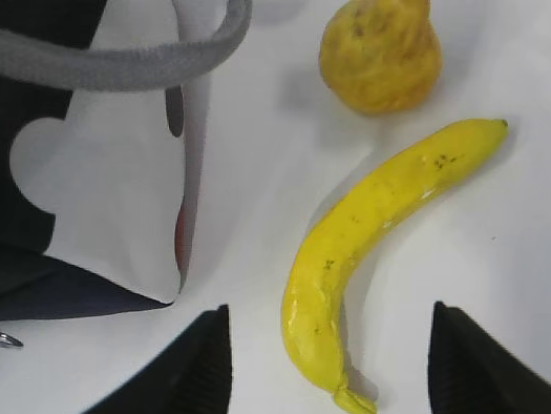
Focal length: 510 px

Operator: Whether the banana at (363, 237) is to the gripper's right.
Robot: Yes.
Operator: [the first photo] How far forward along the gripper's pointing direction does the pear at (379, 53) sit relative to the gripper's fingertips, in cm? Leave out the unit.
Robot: 20.1
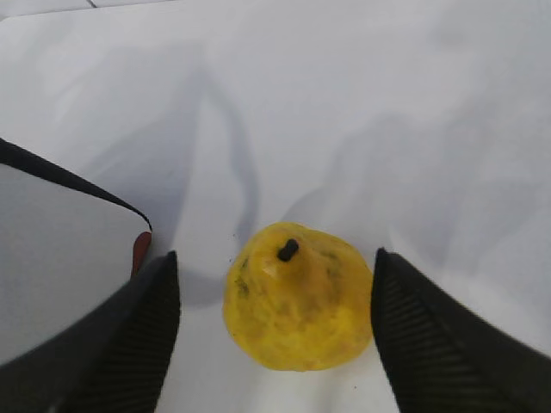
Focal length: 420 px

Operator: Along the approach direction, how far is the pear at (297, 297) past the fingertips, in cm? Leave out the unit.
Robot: 2.8
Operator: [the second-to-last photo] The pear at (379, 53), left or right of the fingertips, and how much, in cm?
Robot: 3.2 to the right
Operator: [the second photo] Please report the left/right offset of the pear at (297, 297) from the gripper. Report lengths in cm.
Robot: 0.9 to the right
